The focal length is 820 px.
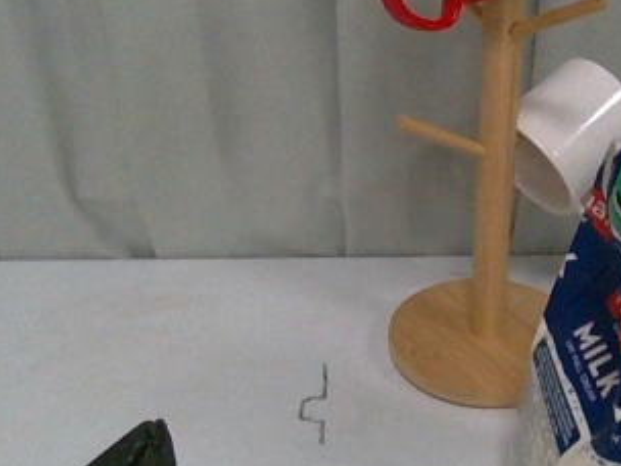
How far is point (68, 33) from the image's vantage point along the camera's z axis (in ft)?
1.730

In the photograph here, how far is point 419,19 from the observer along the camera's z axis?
0.365m

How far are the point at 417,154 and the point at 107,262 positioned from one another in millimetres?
253

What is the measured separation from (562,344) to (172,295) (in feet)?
1.145

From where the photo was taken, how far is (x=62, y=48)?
1.746ft

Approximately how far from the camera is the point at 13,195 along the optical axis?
1.955ft

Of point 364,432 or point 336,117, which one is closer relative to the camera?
point 364,432

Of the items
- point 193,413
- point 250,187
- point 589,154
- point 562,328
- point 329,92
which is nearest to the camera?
point 562,328

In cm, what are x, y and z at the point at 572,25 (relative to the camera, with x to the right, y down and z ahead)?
(16.0, -12.7, 48.4)

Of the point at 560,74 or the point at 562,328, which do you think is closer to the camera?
the point at 562,328

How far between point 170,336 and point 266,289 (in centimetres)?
7.8

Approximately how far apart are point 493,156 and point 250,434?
20.5cm

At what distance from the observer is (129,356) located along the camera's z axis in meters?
0.532

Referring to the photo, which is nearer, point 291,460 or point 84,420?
point 291,460

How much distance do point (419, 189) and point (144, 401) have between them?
0.229 meters

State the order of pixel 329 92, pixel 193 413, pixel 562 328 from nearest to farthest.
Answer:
pixel 562 328 < pixel 193 413 < pixel 329 92

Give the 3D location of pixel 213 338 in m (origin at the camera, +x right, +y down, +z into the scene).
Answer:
(-0.062, 0.069, 0.542)

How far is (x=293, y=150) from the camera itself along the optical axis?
1.830 ft

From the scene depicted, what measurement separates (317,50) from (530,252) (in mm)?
224

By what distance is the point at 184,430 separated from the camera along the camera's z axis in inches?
18.47

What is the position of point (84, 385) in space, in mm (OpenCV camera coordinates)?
(-135, 92, 511)

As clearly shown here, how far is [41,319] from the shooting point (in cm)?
57.6

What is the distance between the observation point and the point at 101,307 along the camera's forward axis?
58.3 cm
